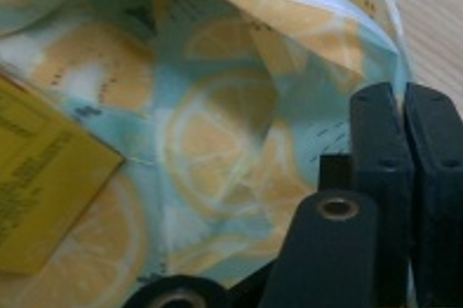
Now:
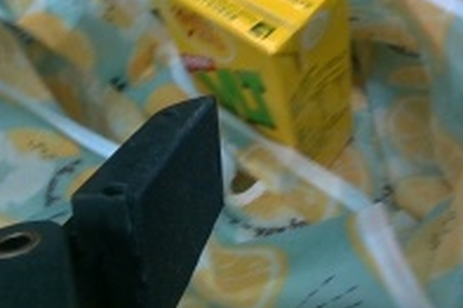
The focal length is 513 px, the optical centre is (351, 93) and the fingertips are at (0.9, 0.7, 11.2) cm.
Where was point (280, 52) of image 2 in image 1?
out of view
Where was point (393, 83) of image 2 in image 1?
[192, 56]
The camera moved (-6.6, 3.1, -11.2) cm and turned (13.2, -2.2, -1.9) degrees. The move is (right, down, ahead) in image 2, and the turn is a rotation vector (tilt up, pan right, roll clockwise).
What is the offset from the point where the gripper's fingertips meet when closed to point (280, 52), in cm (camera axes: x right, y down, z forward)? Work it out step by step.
In image 1: out of view, so can't triangulate
Depth by eye ≈ 16.8 cm
Right of the camera = (x - centre x) * depth / focal length = (280 - 351) * 16.8 / 513 = -2.3 cm
Down from the camera = (y - centre y) * depth / focal length = (52 - 93) * 16.8 / 513 = -1.3 cm
Offset = (right, down, depth) - fingertips = (-2.3, -1.3, 16.8) - (0.9, 0.7, 11.2) = (-3.2, -2.0, 5.6) cm
Between the fingers? no
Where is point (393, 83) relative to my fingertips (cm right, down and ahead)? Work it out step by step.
In image 1: (192, 56)
Lens distortion: small
With the camera's turn undone = (192, 56) rotated by (-13.2, 2.2, 1.9) degrees = (211, 170)
Shift in x = 211 - 393 = -182 px
Pixels from centre = 211 - 351 = -140 px
Depth = (focal length * move right - pixels from centre * move ahead) / shift = (513 * (-6.6) - (-140) * (-11.2)) / (-182) = (-3385.8 - 1568) / (-182) = -4953.8 / (-182) = 27.2 cm
Right of the camera = (x - centre x) * depth / focal length = (393 - 351) * 27.2 / 513 = 2.2 cm
Down from the camera = (y - centre y) * depth / focal length = (83 - 93) * 27.2 / 513 = -0.5 cm
Offset = (right, down, depth) - fingertips = (2.2, -0.5, 27.2) - (0.9, 0.7, 11.2) = (1.3, -1.2, 16.0) cm
Between the fingers? no
